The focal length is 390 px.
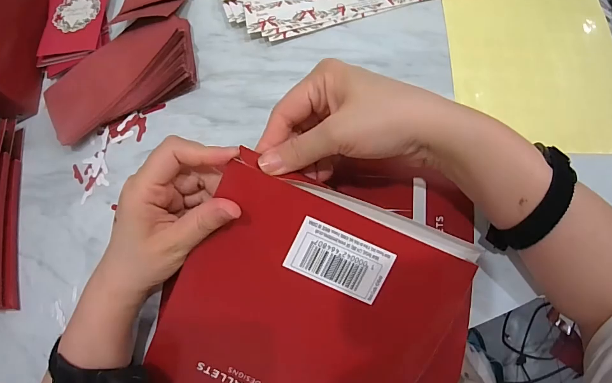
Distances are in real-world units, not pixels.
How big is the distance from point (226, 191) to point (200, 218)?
0.03 m

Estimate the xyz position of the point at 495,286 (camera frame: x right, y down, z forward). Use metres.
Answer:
(0.152, 0.081, 0.284)

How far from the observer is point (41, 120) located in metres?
0.41

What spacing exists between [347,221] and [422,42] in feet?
0.69

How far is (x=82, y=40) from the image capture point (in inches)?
16.01

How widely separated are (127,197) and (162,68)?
174 mm

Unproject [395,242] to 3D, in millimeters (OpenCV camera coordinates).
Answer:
(63, 37, 269)

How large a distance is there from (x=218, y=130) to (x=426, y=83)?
0.667ft

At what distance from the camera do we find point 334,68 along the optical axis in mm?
246

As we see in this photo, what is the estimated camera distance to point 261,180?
263 mm

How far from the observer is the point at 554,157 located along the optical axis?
0.23 meters

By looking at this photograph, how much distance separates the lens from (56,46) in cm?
40.1

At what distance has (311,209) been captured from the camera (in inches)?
10.59

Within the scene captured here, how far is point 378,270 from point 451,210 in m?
0.09

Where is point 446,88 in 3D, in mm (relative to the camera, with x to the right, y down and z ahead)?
(133, -91, 340)

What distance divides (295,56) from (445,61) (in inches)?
5.89

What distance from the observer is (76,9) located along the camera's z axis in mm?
414

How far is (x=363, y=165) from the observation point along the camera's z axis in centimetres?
32.8
